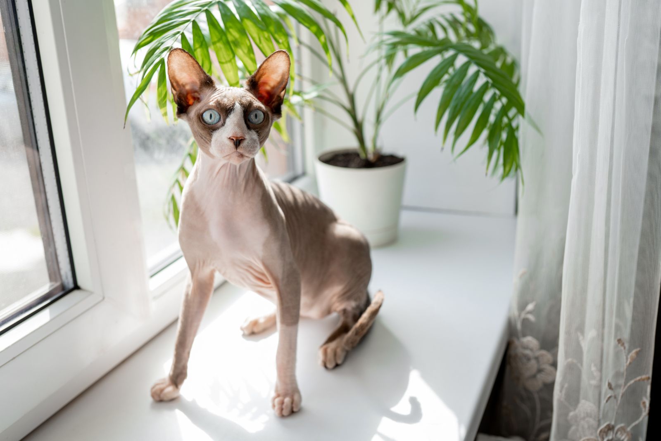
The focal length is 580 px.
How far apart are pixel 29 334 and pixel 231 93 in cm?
40

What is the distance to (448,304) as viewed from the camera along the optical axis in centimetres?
102

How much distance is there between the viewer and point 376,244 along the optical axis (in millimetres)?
1231

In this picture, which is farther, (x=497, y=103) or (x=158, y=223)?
(x=497, y=103)

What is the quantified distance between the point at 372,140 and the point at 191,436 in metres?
0.71

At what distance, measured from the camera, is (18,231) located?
0.74 m

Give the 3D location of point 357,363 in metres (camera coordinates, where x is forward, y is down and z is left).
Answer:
(0.87, 0.21, -0.04)

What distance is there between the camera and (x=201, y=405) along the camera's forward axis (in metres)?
0.78

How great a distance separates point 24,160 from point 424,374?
61 centimetres

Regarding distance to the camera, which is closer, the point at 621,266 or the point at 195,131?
the point at 195,131

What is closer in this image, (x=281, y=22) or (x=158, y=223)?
(x=281, y=22)

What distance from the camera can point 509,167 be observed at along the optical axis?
2.87 feet

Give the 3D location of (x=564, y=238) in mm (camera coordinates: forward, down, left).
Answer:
(900, 27, -363)

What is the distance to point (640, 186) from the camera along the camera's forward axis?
72 centimetres

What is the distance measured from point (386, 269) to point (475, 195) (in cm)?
37

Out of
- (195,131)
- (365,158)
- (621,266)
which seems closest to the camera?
(195,131)

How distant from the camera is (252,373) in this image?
0.84m

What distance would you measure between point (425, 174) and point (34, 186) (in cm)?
91

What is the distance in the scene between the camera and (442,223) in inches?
53.7

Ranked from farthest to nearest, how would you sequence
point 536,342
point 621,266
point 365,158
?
point 365,158 > point 536,342 > point 621,266

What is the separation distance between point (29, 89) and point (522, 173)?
0.68 metres

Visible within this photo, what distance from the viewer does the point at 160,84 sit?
695 mm

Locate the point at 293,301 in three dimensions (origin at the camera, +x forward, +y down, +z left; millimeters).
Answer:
(729, 101, 46)
